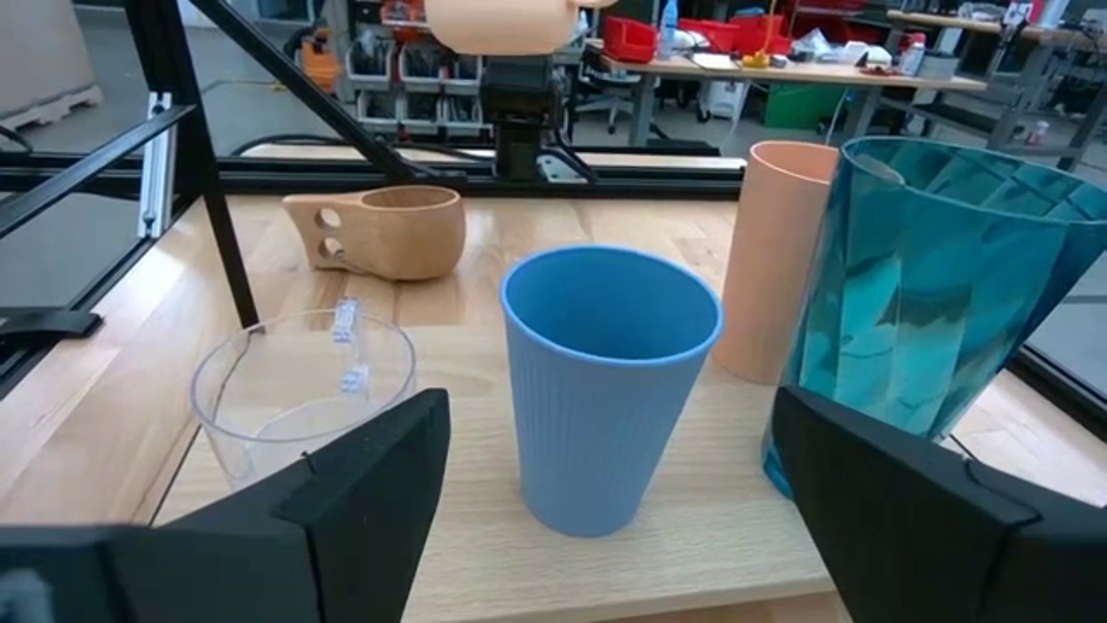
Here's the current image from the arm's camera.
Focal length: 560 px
To touch the tan mug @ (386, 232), would the camera have to travel farther than the teal tumbler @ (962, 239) is from it? Yes
Assuming x increases rightward, does the tan mug have a smaller x-coordinate than the image's centre pixel? Yes
If the image were flipped so that left becomes right, which side of the blue cup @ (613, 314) would the teal tumbler be on, right or left? Left
Would a person facing the camera see the blue cup to the left of the teal tumbler? No
